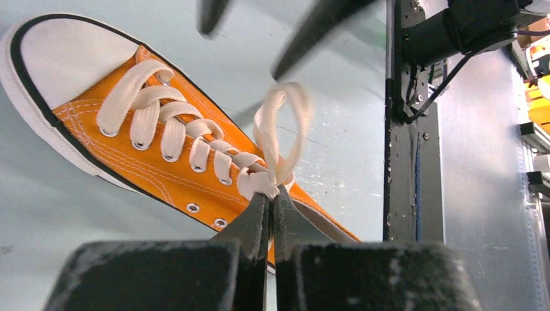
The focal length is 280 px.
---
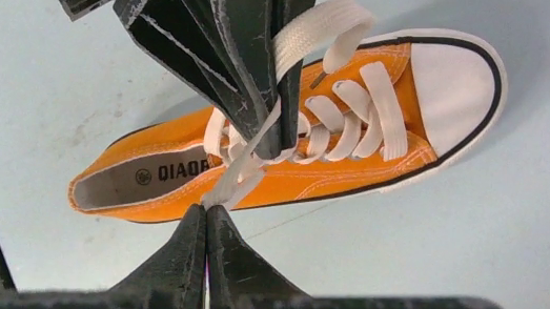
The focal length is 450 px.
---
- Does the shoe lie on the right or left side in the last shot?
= right
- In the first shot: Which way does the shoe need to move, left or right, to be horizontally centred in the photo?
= right
